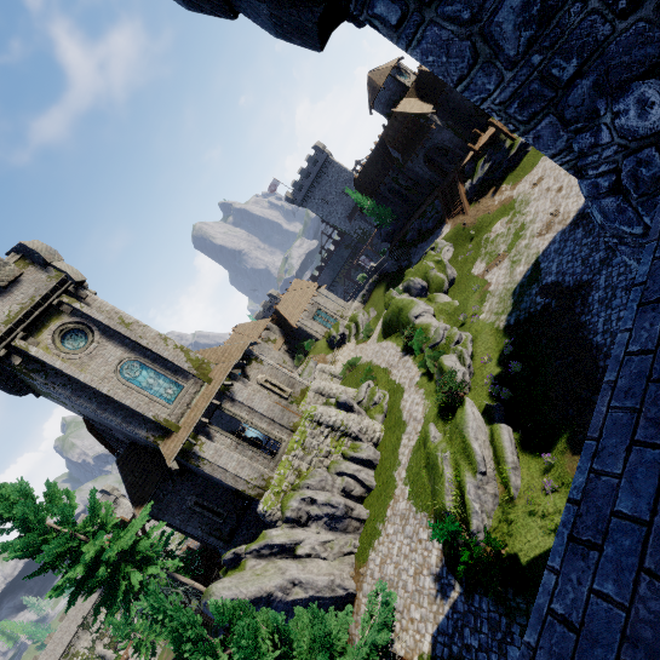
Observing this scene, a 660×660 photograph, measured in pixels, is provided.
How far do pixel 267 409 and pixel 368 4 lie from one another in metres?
23.0

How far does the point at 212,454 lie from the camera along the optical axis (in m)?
23.2

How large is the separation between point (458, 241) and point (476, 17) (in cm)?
3577

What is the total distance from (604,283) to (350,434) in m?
16.6

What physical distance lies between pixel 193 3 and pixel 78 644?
290ft

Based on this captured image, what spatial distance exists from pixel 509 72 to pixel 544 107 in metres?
0.64

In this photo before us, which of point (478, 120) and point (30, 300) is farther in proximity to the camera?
point (478, 120)

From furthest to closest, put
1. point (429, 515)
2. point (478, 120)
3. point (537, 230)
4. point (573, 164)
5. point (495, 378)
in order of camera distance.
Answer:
1. point (478, 120)
2. point (537, 230)
3. point (495, 378)
4. point (429, 515)
5. point (573, 164)

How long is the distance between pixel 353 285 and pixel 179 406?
56701 millimetres

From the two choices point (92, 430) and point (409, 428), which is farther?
point (92, 430)

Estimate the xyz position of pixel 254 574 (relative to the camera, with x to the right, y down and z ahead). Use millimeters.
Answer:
(-3786, 12436, 20263)

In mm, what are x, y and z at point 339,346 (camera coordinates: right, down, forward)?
(1188, 1925, 44761)

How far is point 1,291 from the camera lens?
22235mm

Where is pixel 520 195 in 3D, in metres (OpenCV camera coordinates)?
(16.37, -11.55, 32.51)

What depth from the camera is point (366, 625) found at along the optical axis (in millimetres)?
14040

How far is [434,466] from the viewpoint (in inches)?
714

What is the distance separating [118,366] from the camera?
76.7 feet

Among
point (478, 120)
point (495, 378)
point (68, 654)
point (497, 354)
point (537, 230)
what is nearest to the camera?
point (495, 378)

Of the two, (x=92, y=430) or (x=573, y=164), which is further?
(x=92, y=430)

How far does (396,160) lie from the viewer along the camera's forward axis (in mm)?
45259

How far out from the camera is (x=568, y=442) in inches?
611

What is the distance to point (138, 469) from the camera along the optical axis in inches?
979

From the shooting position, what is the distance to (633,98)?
13.9 feet
